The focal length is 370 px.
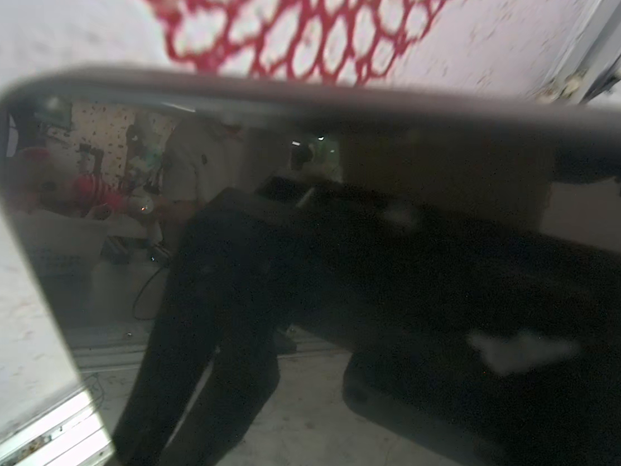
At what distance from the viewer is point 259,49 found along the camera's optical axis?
15.3 cm

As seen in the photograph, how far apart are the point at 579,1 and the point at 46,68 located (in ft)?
1.11

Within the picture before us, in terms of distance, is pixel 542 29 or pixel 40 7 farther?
pixel 542 29

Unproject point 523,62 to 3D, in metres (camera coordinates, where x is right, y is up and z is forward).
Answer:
(0.165, 0.124, 0.290)

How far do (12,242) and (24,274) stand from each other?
0.02m

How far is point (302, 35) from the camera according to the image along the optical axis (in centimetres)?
15.9

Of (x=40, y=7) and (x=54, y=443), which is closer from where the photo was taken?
(x=40, y=7)

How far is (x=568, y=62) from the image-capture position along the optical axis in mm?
322

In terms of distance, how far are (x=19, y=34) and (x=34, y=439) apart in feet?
0.85

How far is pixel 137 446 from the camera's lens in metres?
0.09

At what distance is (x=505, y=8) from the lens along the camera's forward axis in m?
0.23

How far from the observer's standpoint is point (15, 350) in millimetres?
205

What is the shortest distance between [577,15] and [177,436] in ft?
1.22

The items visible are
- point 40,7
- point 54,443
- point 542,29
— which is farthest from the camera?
point 542,29

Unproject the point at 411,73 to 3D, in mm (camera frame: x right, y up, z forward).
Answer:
(59, 88, 221)

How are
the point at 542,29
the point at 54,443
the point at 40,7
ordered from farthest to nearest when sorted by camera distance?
the point at 542,29 → the point at 54,443 → the point at 40,7

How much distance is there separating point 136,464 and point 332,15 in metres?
0.16

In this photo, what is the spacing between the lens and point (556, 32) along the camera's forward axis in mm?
289

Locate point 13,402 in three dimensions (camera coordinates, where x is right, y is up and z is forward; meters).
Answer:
(-0.189, -0.101, 0.238)

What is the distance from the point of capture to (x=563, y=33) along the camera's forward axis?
29.8 centimetres

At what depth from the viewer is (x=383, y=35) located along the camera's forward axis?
185 millimetres

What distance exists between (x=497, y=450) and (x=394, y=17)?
0.17 m
